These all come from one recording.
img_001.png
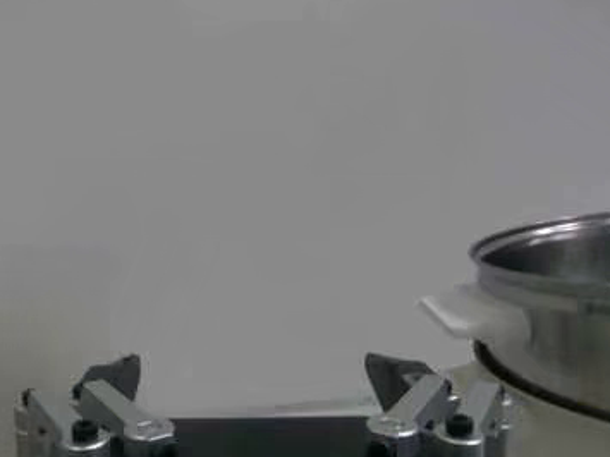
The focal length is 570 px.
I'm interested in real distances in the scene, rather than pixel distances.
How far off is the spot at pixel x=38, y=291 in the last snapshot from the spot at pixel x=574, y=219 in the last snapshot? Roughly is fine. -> 567 millimeters
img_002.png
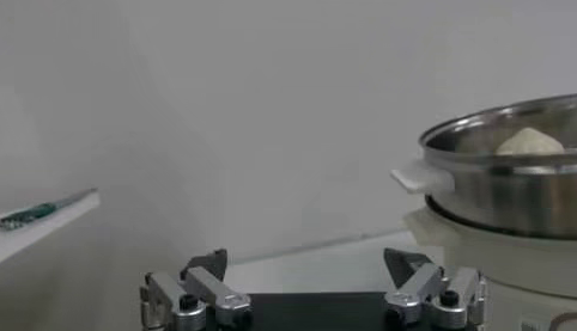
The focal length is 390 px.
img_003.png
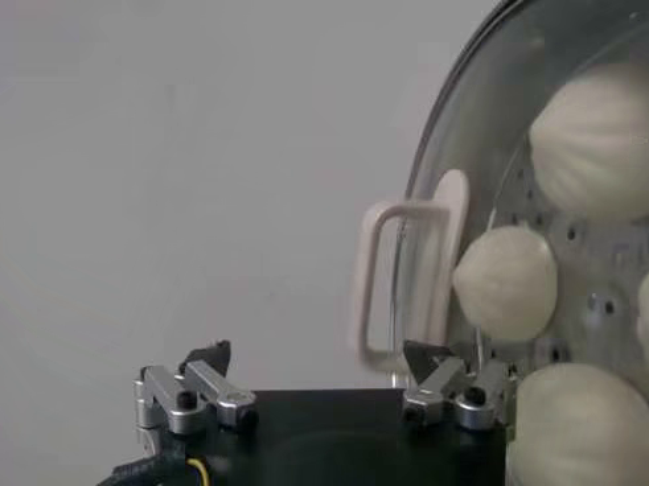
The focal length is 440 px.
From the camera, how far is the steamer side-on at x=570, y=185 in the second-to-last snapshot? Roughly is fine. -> 300 millimeters
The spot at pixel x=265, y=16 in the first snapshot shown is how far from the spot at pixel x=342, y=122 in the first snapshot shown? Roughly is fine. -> 148 millimeters
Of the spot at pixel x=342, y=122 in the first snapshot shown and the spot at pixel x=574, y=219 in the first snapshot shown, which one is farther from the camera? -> the spot at pixel x=342, y=122 in the first snapshot shown
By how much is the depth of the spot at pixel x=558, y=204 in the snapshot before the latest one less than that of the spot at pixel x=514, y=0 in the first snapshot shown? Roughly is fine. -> 356 millimeters
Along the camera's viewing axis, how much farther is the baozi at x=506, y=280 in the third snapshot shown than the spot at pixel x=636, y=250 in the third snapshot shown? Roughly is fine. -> 53 millimeters
